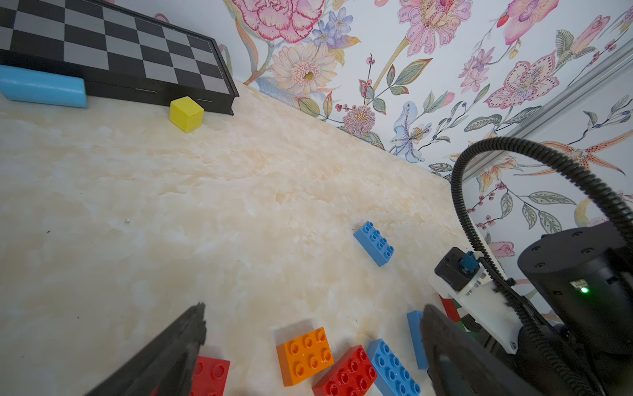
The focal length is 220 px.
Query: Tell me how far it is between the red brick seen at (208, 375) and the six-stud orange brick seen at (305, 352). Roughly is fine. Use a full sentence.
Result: In the real scene, the red brick seen at (208, 375) and the six-stud orange brick seen at (305, 352) are separated by 8 centimetres, point to point.
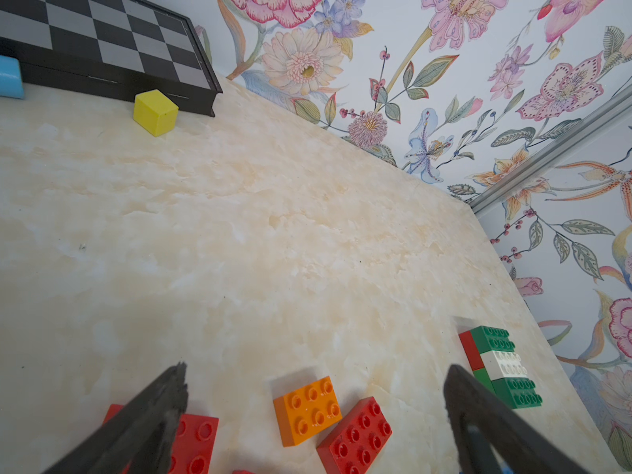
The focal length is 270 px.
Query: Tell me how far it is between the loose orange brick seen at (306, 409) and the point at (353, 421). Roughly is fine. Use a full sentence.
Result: In the real scene, the loose orange brick seen at (306, 409) and the point at (353, 421) are separated by 5 centimetres, point to point.
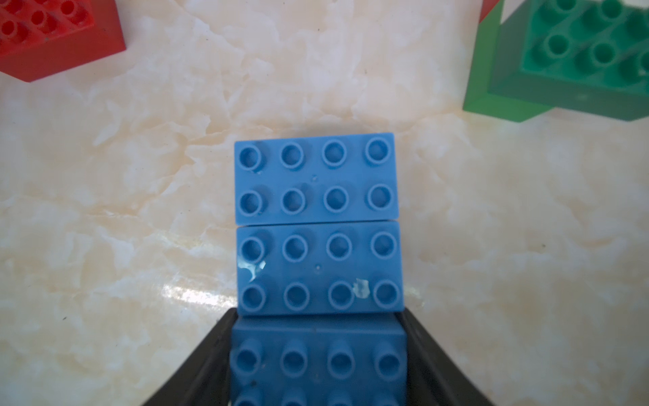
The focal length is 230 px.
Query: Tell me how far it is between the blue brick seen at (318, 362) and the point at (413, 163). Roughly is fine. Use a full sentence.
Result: In the real scene, the blue brick seen at (318, 362) and the point at (413, 163) are separated by 10 centimetres, point to point.
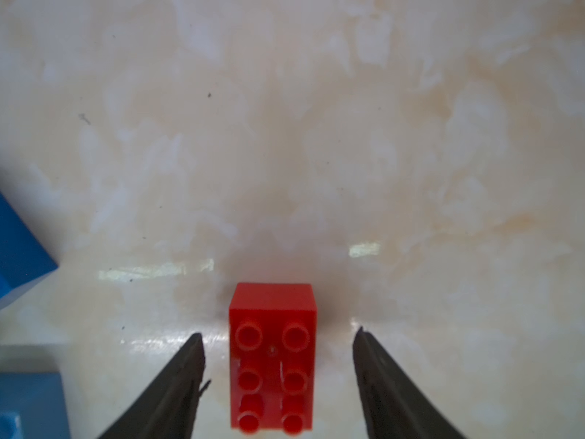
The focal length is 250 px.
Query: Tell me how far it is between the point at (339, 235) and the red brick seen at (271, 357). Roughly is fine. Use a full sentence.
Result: In the real scene, the point at (339, 235) and the red brick seen at (271, 357) are separated by 5 centimetres, point to point.
